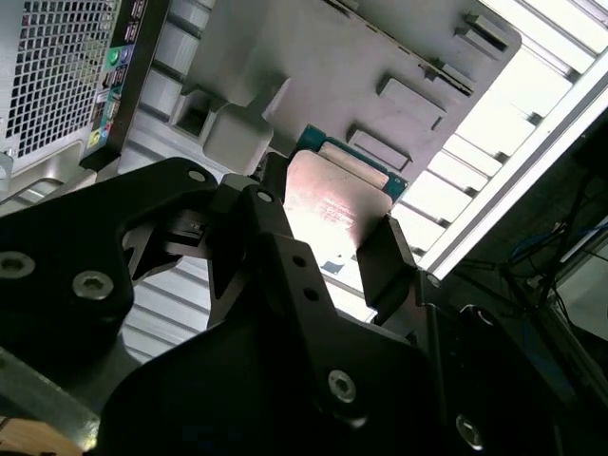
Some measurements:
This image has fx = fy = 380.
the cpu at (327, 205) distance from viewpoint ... 0.15 m.
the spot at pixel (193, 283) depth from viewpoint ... 0.43 m.
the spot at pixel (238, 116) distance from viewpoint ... 0.19 m.
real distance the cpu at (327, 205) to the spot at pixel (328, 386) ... 0.09 m.
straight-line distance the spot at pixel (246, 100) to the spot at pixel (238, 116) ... 0.14 m.
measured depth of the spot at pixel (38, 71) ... 0.20 m.
